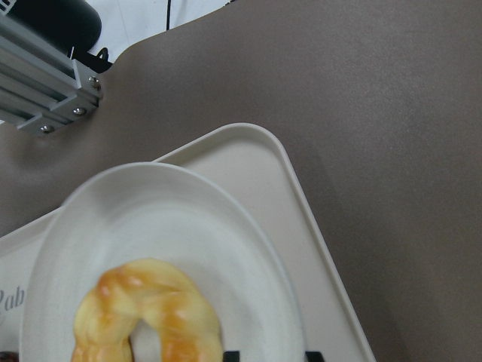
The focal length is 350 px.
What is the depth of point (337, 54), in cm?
22.7
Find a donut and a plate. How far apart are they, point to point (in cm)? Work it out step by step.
Donut: pixel (149, 290), depth ≈ 18.3 cm
Plate: pixel (161, 211), depth ≈ 21.8 cm
Offset in the image plane ≈ 3.8 cm
Depth offset = 21.8 − 18.3 = 3.5 cm
Distance = √(offset in the image plane² + depth offset²) = √(3.8² + 3.5²) = 5.2 cm
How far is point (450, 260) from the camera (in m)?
0.186
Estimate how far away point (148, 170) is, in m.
0.209
